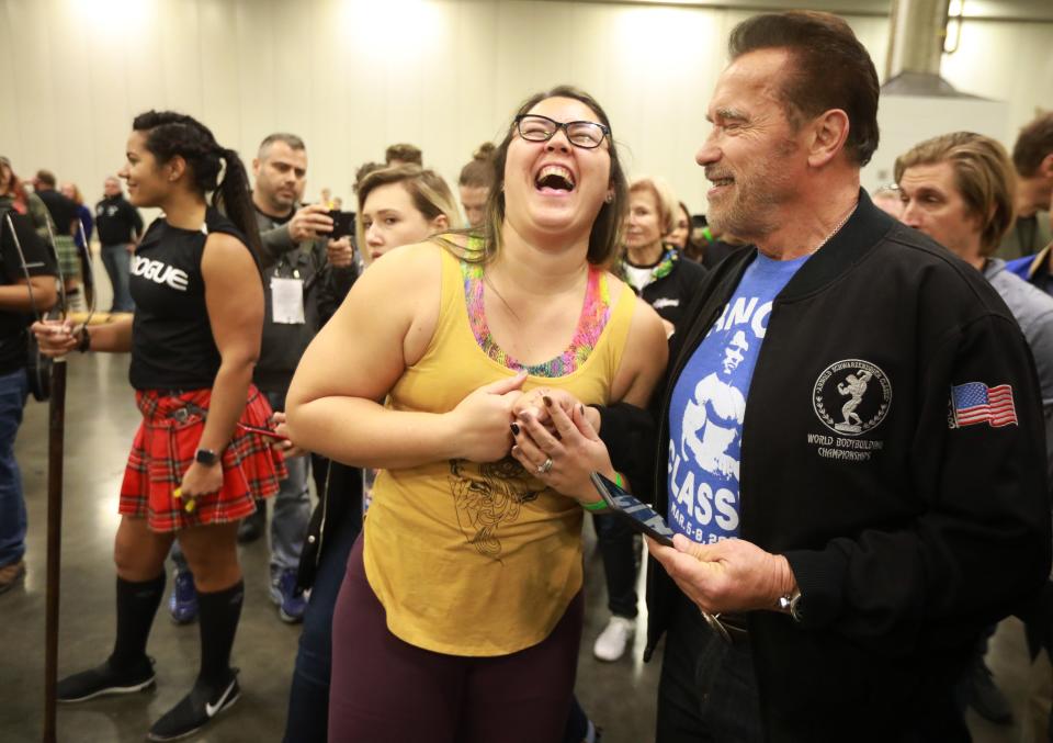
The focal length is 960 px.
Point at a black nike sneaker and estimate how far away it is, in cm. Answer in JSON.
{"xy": [105, 682], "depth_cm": 250.4}
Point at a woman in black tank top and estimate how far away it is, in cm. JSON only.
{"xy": [182, 409], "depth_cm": 232.0}
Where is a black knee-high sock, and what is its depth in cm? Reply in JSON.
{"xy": [218, 631], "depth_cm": 240.0}
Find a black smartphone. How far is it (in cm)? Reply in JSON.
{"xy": [633, 510], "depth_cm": 139.6}
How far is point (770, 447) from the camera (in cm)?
142.8
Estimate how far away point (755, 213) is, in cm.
152.2
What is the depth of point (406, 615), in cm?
161.2
